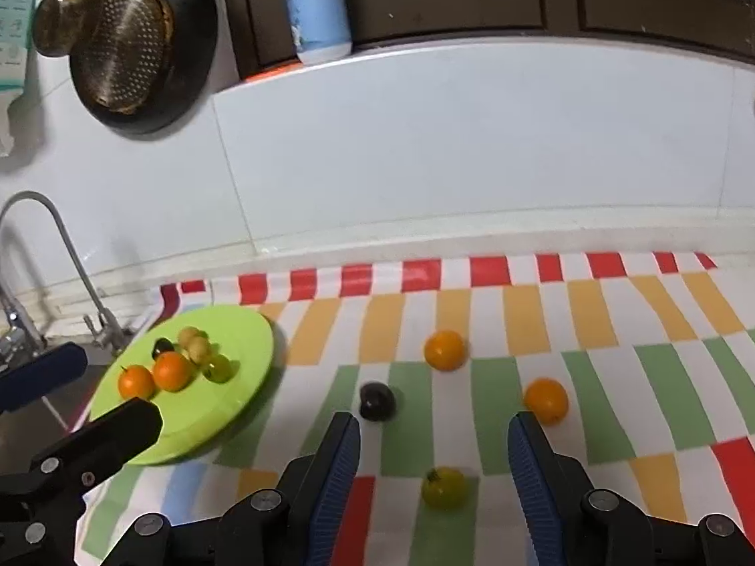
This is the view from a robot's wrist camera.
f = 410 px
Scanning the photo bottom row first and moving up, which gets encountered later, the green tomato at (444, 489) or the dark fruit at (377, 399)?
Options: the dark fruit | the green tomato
the dark fruit

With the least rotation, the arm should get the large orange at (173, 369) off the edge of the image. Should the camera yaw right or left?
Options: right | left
right

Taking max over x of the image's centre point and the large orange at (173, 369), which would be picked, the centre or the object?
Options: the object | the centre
the centre

